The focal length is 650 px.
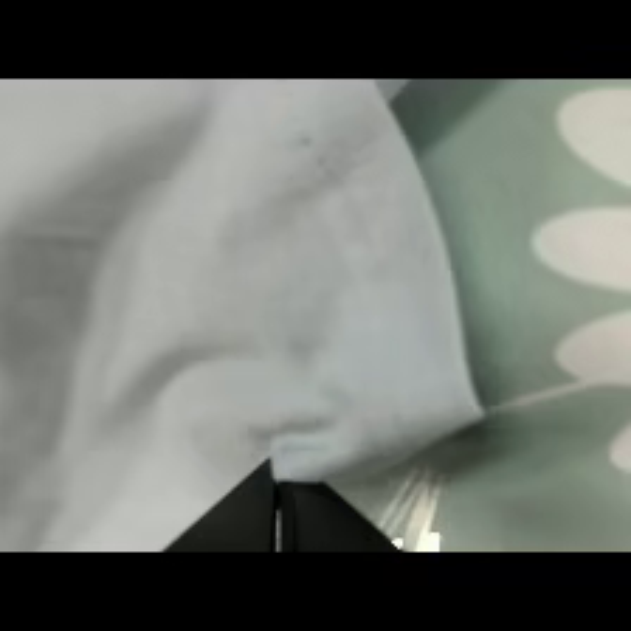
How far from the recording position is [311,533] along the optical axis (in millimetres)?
141

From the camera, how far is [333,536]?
0.454 ft

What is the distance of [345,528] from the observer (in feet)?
0.47

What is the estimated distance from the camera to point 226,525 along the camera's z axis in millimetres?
143
